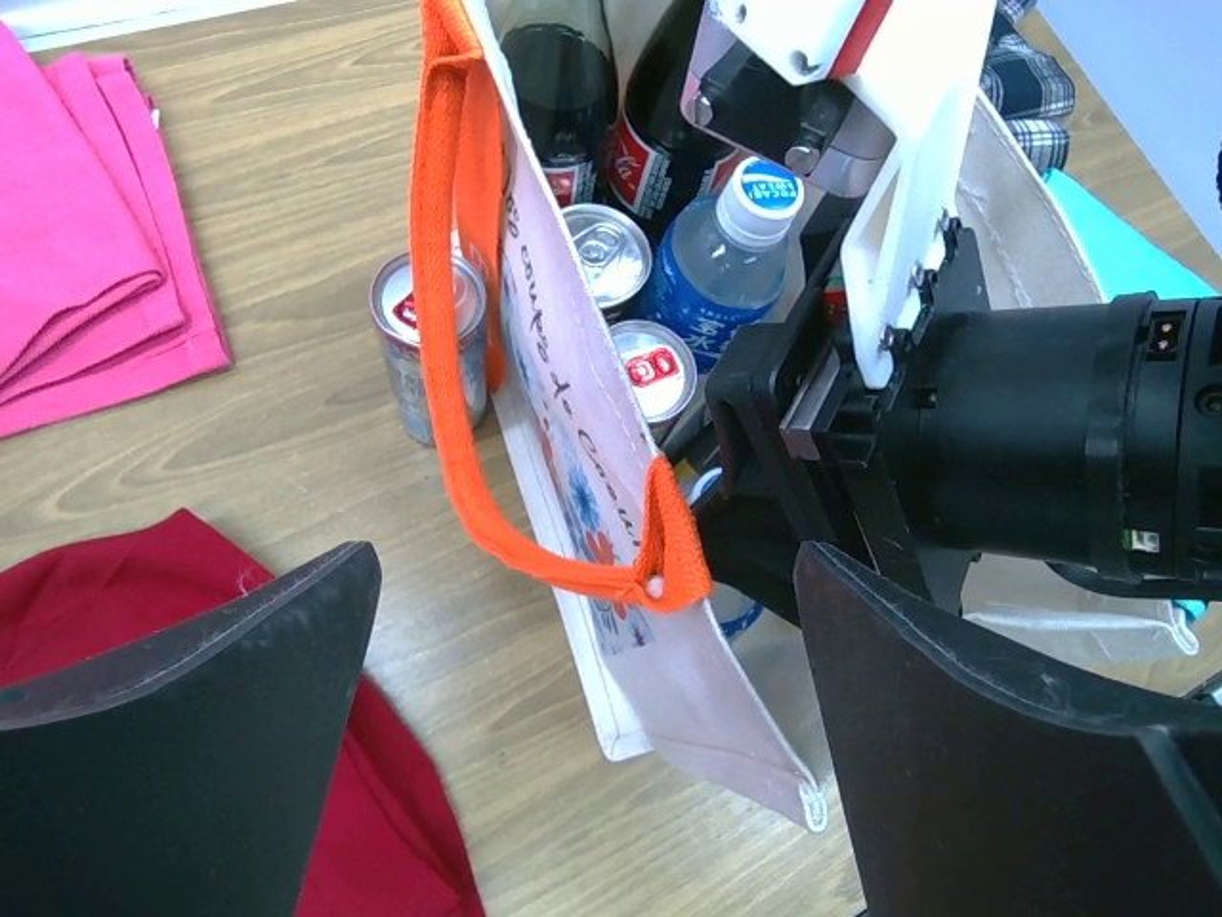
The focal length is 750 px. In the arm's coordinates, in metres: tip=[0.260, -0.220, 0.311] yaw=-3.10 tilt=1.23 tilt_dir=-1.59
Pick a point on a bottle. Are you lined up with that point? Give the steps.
Bottle: pixel (722, 256)
Where the gripper would land, going straight down: (513, 678)
Gap right in the image ≈ 0.073 m
Gap up in the image ≈ 0.162 m
Image right, in the arm's axes = (cos(yaw), sin(yaw)) = (cos(-3.10), sin(-3.10)) = (-0.999, -0.042)
Image up, in the arm's axes = (-sin(yaw), cos(yaw)) = (0.042, -0.999)
Move = gap right × image right + gap up × image up = 0.073 × (-0.999, -0.042) + 0.162 × (0.042, -0.999) = (-0.066, -0.165) m
Target = tip + move = (0.260, -0.220) + (-0.066, -0.165) = (0.194, -0.385) m
Distance to move = √((-0.066)² + (-0.165)²) = 0.178 m
Lined up (within 0.02 m)? 0.178 ≥ 0.02, so no
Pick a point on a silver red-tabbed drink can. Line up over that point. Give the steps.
Silver red-tabbed drink can: pixel (659, 363)
Where the gripper would land, going straight down: (513, 678)
Gap right in the image ≈ 0.054 m
Gap up in the image ≈ 0.131 m
Image right, in the arm's axes = (cos(yaw), sin(yaw)) = (cos(-3.10), sin(-3.10)) = (-0.999, -0.042)
Image up, in the arm's axes = (-sin(yaw), cos(yaw)) = (0.042, -0.999)
Move = gap right × image right + gap up × image up = 0.054 × (-0.999, -0.042) + 0.131 × (0.042, -0.999) = (-0.048, -0.133) m
Target = tip + move = (0.260, -0.220) + (-0.048, -0.133) = (0.212, -0.353) m
Distance to move = √((-0.048)² + (-0.133)²) = 0.141 m
Already lined up (within 0.02 m)? 0.141 ≥ 0.02, so no
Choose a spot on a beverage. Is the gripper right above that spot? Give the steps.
Beverage: pixel (663, 163)
Where the gripper would land, going straight down: (513, 678)
Gap right in the image ≈ 0.050 m
Gap up in the image ≈ 0.216 m
Image right, in the arm's axes = (cos(yaw), sin(yaw)) = (cos(-3.10), sin(-3.10)) = (-0.999, -0.042)
Image up, in the arm's axes = (-sin(yaw), cos(yaw)) = (0.042, -0.999)
Move = gap right × image right + gap up × image up = 0.050 × (-0.999, -0.042) + 0.216 × (0.042, -0.999) = (-0.041, -0.218) m
Target = tip + move = (0.260, -0.220) + (-0.041, -0.218) = (0.219, -0.438) m
Distance to move = √((-0.041)² + (-0.218)²) = 0.222 m
Lined up (within 0.02 m)? 0.222 ≥ 0.02, so no
